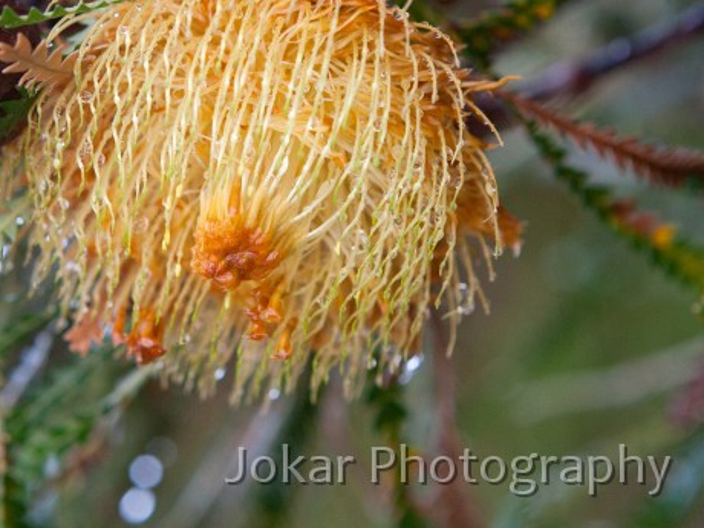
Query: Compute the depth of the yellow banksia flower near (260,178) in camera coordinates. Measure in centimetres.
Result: 23.3 cm.
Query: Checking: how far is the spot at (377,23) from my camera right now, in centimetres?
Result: 23.2 cm.
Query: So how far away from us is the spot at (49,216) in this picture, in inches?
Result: 9.5 in.
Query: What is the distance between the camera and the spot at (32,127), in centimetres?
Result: 23.8 cm.
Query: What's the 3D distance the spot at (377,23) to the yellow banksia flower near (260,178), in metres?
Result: 0.029 m.
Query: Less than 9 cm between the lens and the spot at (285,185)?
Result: Nope.
